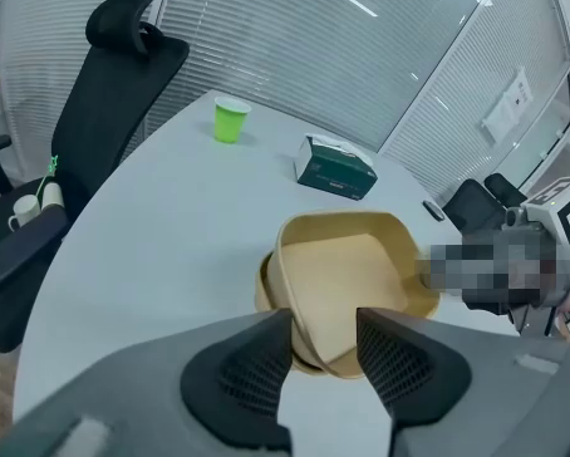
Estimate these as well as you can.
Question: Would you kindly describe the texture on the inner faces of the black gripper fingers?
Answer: The inner faces of the fingers have a grid-like, ridged texture.

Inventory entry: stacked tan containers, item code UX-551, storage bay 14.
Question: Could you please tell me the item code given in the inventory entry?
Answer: The item code is UX-551.

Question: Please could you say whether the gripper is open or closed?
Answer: The gripper is open, with a clear gap between its two fingers.

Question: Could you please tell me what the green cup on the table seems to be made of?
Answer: The green cup seems to be made of paper or thin plastic.

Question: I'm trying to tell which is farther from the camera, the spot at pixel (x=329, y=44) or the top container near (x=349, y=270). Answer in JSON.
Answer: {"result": "spot at pixel (x=329, y=44)"}

